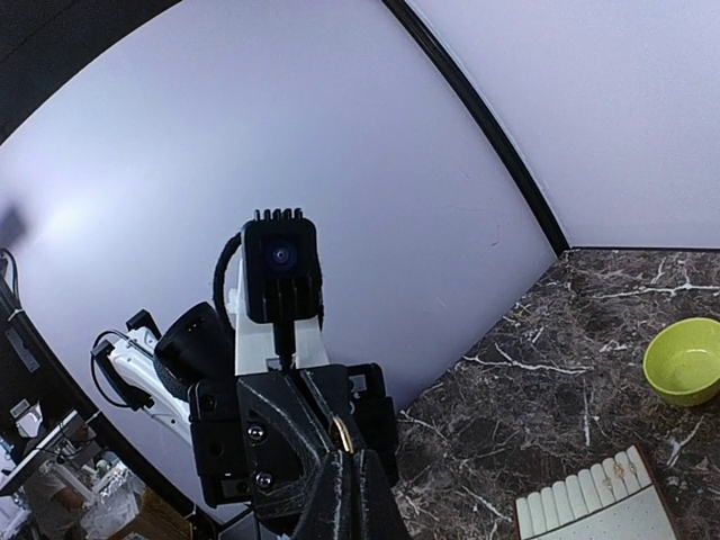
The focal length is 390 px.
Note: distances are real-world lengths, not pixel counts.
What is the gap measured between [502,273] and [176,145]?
0.72 meters

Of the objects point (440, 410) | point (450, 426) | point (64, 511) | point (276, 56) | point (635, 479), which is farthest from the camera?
point (64, 511)

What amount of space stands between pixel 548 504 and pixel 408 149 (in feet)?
2.15

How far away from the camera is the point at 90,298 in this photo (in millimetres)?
608

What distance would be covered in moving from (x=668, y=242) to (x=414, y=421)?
57.3cm

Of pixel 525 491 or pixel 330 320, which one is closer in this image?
pixel 525 491

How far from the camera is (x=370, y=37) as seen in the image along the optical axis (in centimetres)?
71.4

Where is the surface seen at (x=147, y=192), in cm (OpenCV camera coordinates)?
(-36.7, -14.2, 62.8)

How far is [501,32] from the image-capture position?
1.882 ft

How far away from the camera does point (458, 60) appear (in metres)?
0.73

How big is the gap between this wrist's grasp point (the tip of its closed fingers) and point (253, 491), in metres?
0.07

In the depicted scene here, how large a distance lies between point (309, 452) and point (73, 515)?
151.3 centimetres

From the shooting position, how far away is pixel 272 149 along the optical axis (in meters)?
0.68

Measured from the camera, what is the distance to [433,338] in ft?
2.53

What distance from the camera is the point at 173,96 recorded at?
2.061 feet

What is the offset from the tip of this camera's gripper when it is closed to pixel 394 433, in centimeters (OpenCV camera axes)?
(2.3, 3.4, 9.8)

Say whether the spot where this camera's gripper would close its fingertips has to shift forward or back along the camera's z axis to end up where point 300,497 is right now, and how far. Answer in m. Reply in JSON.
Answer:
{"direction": "forward", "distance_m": 0.028}

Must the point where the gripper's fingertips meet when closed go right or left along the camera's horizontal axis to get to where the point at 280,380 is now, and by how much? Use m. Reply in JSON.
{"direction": "left", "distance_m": 0.029}

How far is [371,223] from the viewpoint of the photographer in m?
0.73

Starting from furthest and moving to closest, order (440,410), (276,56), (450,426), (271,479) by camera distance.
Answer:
1. (276,56)
2. (440,410)
3. (450,426)
4. (271,479)

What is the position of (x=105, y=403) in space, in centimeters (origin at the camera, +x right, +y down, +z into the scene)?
(-47.5, 25.7, 61.7)

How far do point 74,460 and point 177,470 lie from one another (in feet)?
1.03

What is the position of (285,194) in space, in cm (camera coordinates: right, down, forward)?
(-11.7, -14.0, 68.9)

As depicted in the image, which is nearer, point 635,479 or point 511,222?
point 635,479

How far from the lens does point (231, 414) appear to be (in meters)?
0.16

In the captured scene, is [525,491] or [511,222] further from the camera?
[511,222]

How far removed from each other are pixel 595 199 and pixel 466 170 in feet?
0.92
